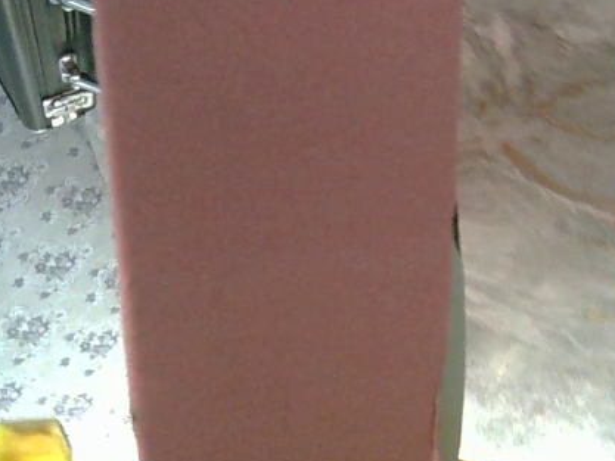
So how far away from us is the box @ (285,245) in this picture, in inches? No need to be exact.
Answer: Measured from the camera, the box @ (285,245) is 2 in away.
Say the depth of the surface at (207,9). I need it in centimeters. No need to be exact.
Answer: The surface at (207,9) has a depth from the camera of 5 cm.
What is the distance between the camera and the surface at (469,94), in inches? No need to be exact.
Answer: Along the camera's viewing axis, the surface at (469,94) is 6 in out.
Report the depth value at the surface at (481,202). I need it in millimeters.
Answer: Relative to the camera, the surface at (481,202) sits at a depth of 165 mm.
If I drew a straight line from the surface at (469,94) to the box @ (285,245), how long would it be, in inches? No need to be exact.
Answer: distance from the surface at (469,94) to the box @ (285,245) is roughly 4 in
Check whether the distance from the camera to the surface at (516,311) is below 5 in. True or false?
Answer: False.
